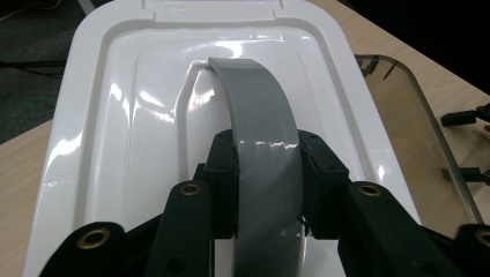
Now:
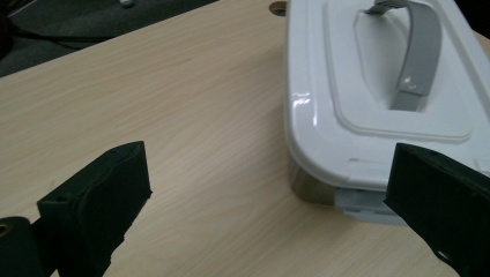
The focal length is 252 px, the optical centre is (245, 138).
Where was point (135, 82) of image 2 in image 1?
hidden
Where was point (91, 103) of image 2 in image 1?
hidden
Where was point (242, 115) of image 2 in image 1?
hidden
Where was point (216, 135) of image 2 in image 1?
hidden
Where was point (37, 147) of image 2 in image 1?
[27, 231]
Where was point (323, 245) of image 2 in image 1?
out of view
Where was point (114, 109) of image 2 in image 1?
hidden
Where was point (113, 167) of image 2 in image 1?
on the gripper
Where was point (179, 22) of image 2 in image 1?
hidden
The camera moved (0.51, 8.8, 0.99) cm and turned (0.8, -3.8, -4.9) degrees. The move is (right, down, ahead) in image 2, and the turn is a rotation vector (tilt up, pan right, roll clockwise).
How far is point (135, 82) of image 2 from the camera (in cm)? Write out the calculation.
In image 1: hidden, so can't triangulate
Estimated depth ~ 37.3 cm
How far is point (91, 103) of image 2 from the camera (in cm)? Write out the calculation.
In image 1: hidden, so can't triangulate
Estimated depth ~ 35.4 cm
